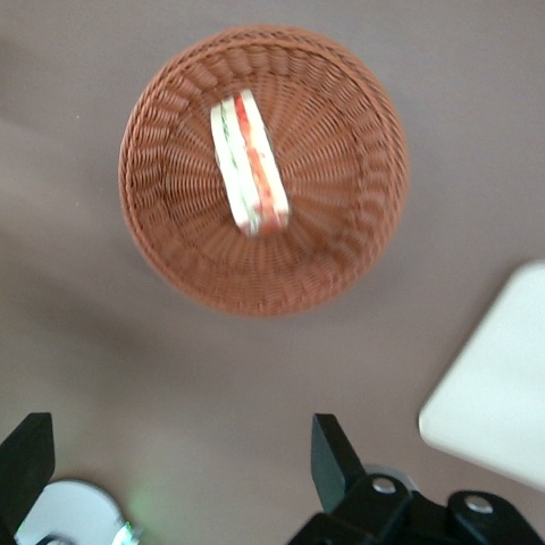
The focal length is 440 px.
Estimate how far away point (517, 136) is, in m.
0.464
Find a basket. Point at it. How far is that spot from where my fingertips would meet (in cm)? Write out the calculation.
Where the fingertips would meet: pixel (186, 419), depth: about 16.3 cm
Basket: pixel (330, 118), depth: about 46.3 cm
Ahead = object depth - fingertip depth = 46.3 - 16.3 = 30.0 cm
Right of the fingertips: about 13.0 cm
Down from the fingertips: about -22.1 cm
Straight-line distance = sqrt(ahead^2 + right^2 + down^2) = sqrt(30.0^2 + 13.0^2 + (-22.1)^2) = 39.5 cm
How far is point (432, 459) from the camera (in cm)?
60.2
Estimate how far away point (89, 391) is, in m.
0.624
